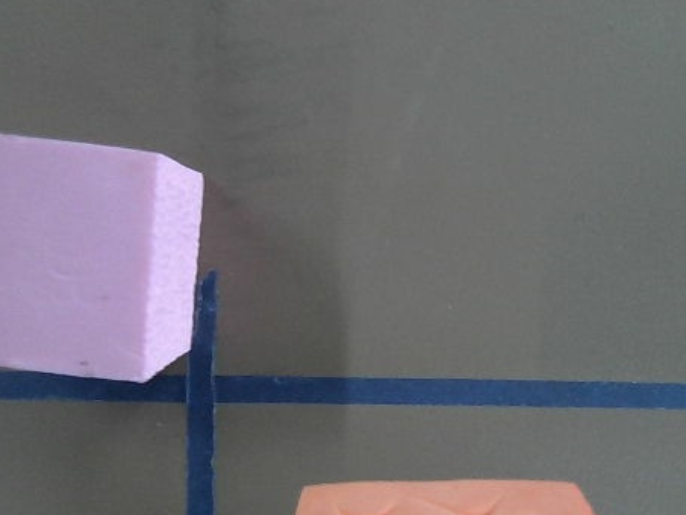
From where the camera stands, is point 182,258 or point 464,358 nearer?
point 182,258

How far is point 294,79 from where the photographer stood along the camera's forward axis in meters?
0.25

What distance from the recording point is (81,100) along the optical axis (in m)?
0.24

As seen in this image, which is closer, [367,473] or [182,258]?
[182,258]

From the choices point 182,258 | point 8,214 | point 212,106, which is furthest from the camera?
point 212,106

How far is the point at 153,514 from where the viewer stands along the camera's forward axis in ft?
0.81

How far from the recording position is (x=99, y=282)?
0.614 ft

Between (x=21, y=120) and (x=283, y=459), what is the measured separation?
0.14 m

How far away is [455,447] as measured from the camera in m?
0.25

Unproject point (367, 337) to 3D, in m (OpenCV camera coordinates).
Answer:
(0.009, 0.028, 0.249)

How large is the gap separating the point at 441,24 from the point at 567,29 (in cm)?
4.5

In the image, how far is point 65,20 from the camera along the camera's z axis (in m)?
0.24

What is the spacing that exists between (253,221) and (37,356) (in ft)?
0.28

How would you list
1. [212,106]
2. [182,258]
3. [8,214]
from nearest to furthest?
[8,214] < [182,258] < [212,106]

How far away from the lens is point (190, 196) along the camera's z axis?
228 mm

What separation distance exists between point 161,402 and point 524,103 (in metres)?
0.17

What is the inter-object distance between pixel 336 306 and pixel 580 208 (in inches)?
3.73

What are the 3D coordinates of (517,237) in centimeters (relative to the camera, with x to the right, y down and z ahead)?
(6.3, -0.7, 24.9)

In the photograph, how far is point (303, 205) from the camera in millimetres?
247

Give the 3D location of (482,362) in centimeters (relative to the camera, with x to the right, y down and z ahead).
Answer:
(5.0, 3.8, 25.0)

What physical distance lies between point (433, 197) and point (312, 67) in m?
0.06

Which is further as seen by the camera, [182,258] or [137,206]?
[182,258]

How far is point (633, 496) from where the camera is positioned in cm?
25.3
